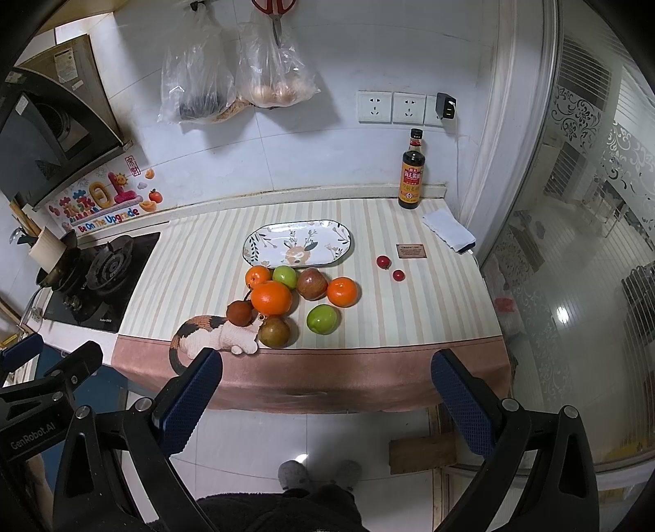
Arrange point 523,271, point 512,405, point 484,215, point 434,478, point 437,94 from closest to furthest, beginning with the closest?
point 512,405 → point 437,94 → point 523,271 → point 484,215 → point 434,478

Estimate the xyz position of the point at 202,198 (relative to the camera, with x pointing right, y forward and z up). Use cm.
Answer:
(-41.2, 74.8, 26.7)

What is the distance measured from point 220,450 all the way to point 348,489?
2.097 feet

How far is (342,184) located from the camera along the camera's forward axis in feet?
2.385

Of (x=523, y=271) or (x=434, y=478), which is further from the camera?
(x=434, y=478)

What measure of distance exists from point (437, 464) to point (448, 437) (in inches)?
5.35

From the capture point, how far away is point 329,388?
1.426 ft

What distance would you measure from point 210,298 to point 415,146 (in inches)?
25.44

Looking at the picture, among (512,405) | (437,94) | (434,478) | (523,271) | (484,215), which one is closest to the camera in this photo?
(512,405)

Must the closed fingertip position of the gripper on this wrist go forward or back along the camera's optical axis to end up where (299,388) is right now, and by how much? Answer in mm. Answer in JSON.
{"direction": "forward", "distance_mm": 310}

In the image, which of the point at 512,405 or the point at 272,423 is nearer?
the point at 512,405

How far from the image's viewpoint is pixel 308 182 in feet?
2.367

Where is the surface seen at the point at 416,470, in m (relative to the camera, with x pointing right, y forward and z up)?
(0.395, 0.805, -0.828)

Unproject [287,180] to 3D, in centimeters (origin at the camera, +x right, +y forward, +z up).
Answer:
(-11.3, 71.3, 29.3)

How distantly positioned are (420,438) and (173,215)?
1.348 meters

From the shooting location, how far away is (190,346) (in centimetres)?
49.9

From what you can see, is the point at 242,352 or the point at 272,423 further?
the point at 272,423

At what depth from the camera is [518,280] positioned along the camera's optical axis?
1.776ft

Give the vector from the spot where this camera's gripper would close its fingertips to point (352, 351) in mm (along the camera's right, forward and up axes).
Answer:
(51, 344, -104)

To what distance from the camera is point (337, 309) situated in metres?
0.529

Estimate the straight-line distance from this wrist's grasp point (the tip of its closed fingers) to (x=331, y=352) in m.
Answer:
0.362

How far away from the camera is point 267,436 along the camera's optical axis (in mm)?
1008

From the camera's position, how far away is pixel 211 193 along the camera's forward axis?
734 mm

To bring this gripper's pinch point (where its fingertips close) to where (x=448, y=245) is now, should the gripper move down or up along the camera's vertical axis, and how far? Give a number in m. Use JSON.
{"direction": "up", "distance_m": 0.123}

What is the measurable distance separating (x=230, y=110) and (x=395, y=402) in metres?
0.767

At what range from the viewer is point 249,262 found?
0.596 metres

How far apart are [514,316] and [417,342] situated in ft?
1.192
